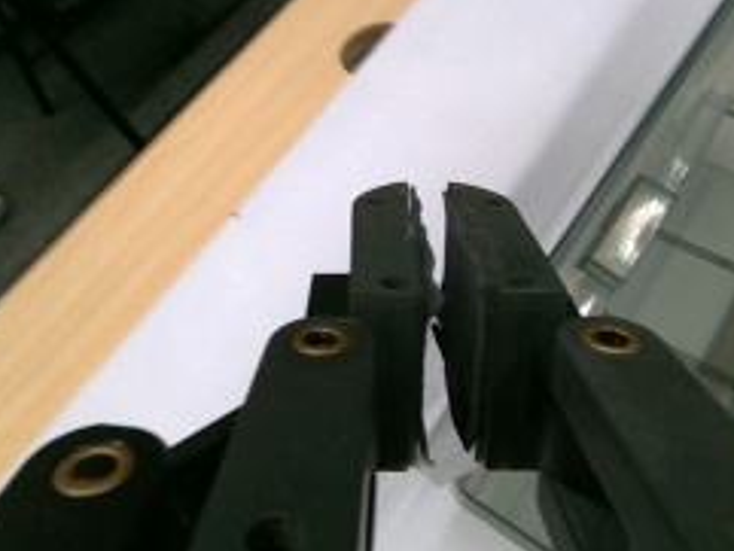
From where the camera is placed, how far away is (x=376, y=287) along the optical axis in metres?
0.083

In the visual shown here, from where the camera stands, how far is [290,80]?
1.359 ft

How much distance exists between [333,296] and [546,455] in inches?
1.40

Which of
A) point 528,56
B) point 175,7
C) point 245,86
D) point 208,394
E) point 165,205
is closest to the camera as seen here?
point 208,394

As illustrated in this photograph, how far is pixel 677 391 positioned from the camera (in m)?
0.064

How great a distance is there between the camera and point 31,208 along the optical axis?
128.1 centimetres

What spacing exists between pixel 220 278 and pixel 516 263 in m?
0.259

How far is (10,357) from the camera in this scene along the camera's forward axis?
0.358 m

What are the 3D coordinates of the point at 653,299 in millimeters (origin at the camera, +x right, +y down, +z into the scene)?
(121, 10, 276)

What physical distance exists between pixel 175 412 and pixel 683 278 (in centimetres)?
22.9

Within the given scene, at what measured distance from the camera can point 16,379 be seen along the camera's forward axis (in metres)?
0.351

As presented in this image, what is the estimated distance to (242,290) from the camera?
0.323 m

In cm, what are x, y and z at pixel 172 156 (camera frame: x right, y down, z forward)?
(-11.9, -7.3, 40.3)

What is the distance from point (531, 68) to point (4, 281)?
1149 millimetres

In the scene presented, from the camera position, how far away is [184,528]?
0.065 meters

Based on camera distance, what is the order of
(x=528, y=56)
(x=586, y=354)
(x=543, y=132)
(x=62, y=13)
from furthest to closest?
(x=62, y=13) > (x=528, y=56) > (x=543, y=132) > (x=586, y=354)

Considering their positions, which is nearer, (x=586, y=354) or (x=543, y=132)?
(x=586, y=354)

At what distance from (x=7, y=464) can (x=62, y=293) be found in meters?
0.092

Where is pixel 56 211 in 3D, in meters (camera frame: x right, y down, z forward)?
(-0.591, -0.123, 1.266)

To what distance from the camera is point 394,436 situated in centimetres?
8.6

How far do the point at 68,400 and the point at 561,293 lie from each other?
1.041ft

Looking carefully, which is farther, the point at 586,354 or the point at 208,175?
the point at 208,175

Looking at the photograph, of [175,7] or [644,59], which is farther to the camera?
[175,7]
